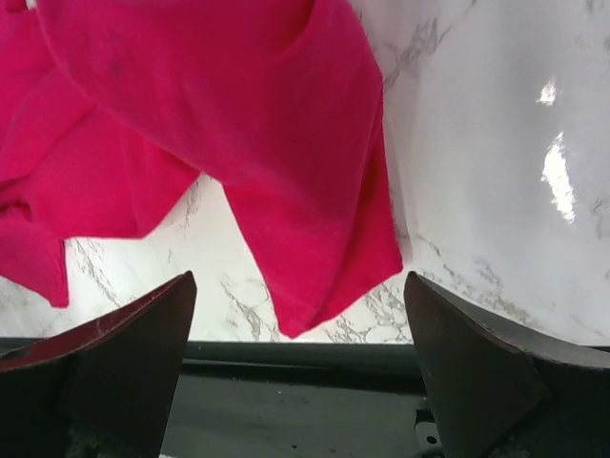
Is the red cloth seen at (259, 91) to the gripper's left or to its right?
=> Left
Is the marble seen at (498, 85) to the gripper's left or to its right?
=> Right
Would a 17 mm advance of the TCP along its approach vector fall short of the red cloth?
=> Yes
How far off is the marble seen at (498, 85) from whoever took this picture?
=> 157 mm
